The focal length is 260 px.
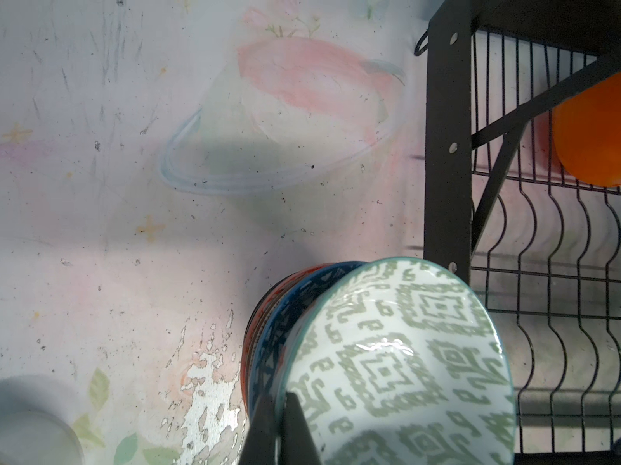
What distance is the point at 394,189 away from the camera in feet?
0.972

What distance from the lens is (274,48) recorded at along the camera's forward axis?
11.19 inches

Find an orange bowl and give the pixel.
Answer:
(611, 129)

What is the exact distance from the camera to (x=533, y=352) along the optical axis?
30.7cm

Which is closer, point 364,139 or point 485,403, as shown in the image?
point 485,403

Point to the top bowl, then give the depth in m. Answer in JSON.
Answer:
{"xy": [410, 353], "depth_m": 0.152}

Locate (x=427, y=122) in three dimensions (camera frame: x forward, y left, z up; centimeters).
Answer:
(28.2, -11.1, 9.9)

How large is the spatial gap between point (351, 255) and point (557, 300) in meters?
0.242

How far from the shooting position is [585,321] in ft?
1.086

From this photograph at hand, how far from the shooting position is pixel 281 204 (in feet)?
0.854

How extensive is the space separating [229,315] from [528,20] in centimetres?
41.2

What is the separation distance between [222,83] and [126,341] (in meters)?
0.247

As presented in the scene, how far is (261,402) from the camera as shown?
0.081m

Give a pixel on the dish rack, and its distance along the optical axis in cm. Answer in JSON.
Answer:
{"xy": [445, 161], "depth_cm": 25.3}

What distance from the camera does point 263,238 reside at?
25.0cm

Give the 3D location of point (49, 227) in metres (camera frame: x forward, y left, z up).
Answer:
(0.202, 0.230, 0.005)

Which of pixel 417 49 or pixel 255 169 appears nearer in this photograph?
pixel 255 169

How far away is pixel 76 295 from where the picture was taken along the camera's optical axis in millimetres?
199

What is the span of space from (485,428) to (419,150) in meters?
0.251

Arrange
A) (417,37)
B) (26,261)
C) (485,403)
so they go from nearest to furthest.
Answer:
(485,403) → (26,261) → (417,37)
